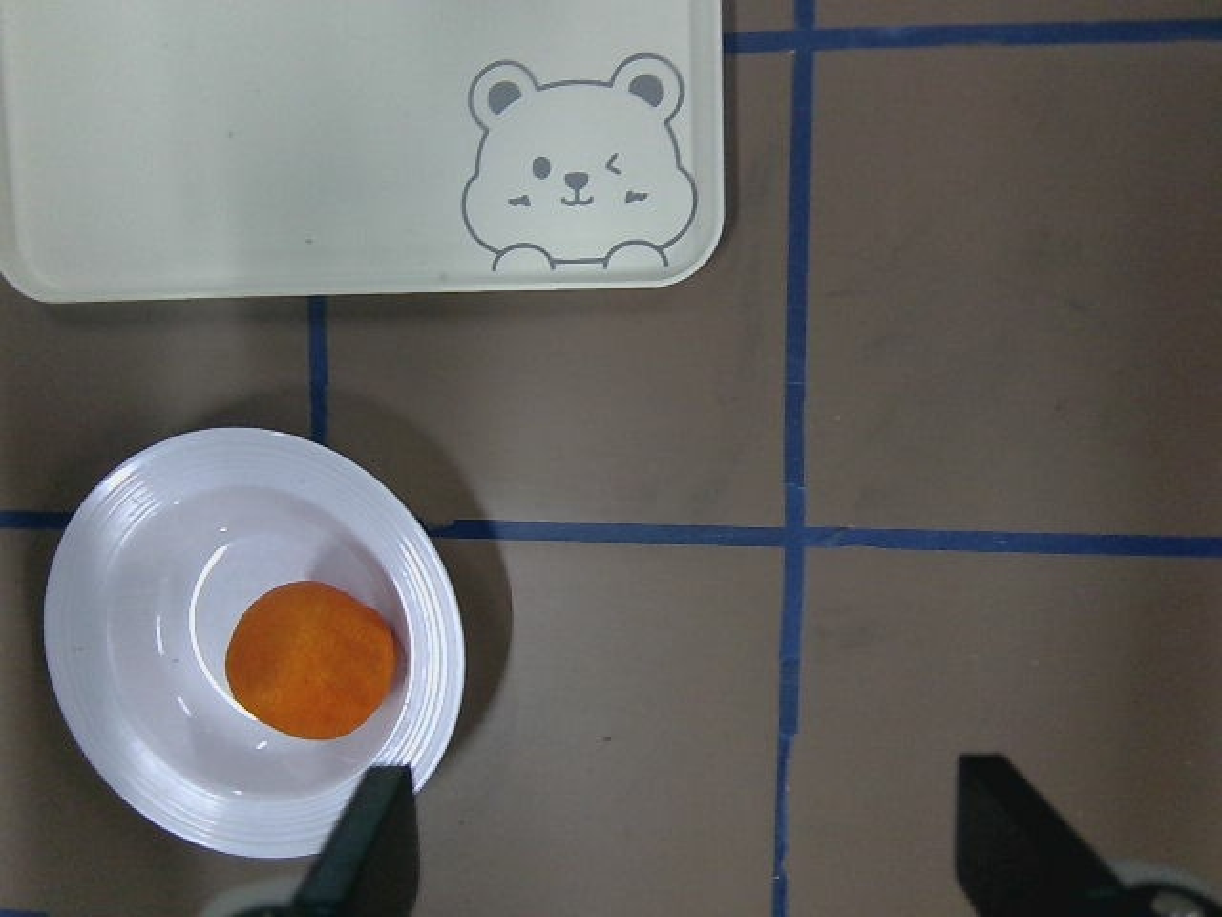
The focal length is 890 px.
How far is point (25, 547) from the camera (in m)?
0.49
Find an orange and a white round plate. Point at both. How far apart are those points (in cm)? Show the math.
Orange: at (312, 650), depth ≈ 43.8 cm
White round plate: at (214, 516), depth ≈ 45.7 cm
Offset across the image ≈ 8.6 cm
Depth offset = 45.7 − 43.8 = 1.9 cm
Straight-line distance = √(offset across the image² + depth offset²) = √(8.6² + 1.9²) = 8.8 cm
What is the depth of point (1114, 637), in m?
0.43
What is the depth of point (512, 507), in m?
0.46
